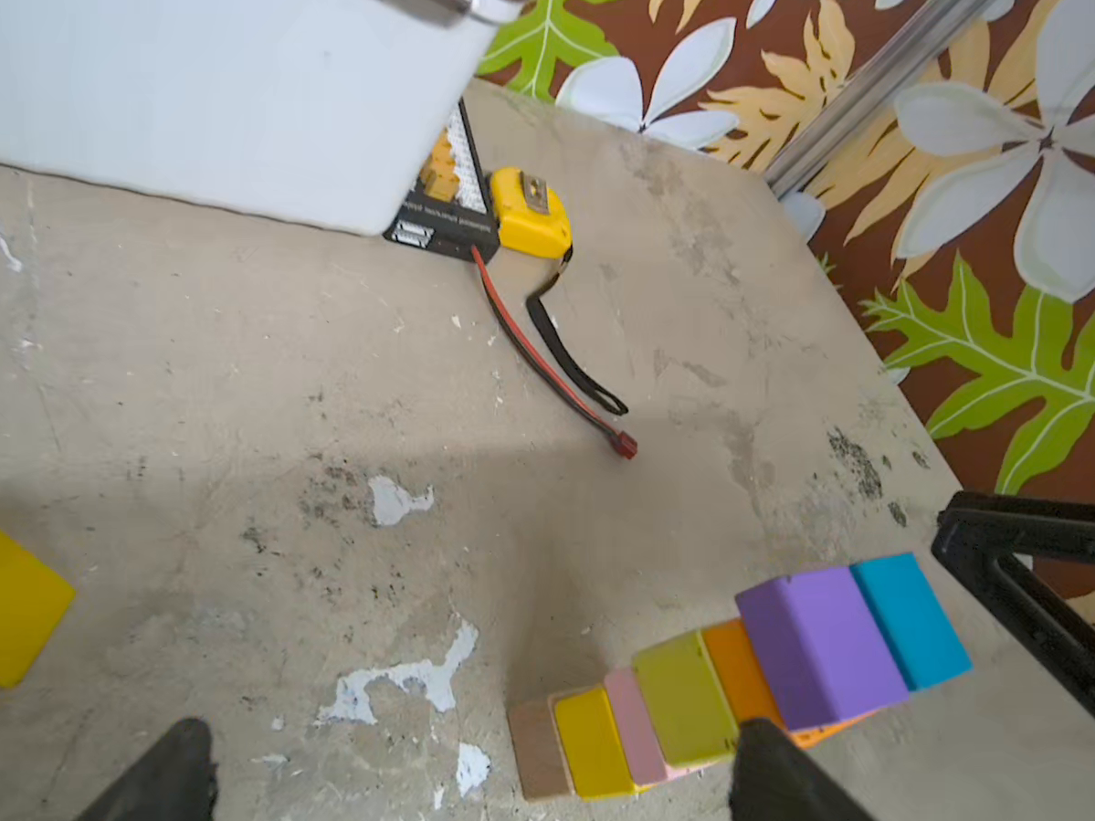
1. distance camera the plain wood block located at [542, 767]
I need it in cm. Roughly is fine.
I'd say 22cm.
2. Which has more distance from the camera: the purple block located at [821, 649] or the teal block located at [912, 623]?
It's the teal block.
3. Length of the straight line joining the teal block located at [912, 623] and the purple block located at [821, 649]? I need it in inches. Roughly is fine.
Looks like 2in.
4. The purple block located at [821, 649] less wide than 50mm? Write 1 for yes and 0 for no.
1
